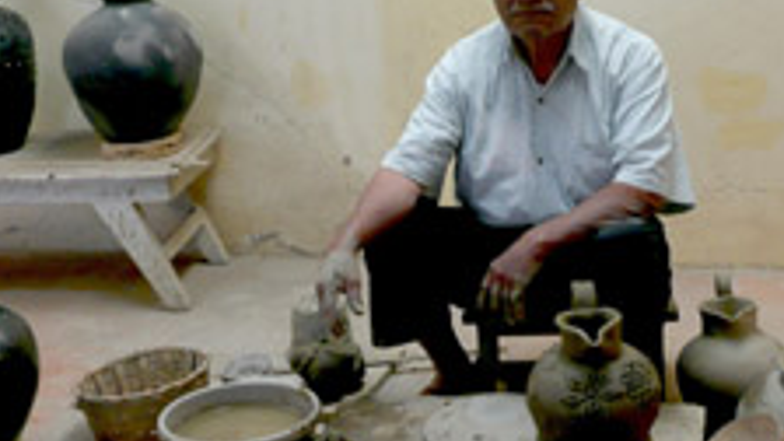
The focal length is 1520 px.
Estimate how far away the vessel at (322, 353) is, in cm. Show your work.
Edges: (321, 308), (321, 401)
Real size ≈ 18.5 cm
Apparent size = 401 - 308 = 93 px
Distance from the camera = focal length * real size / apparent size = 1520 * 18.5 / 93 = 302.4 cm
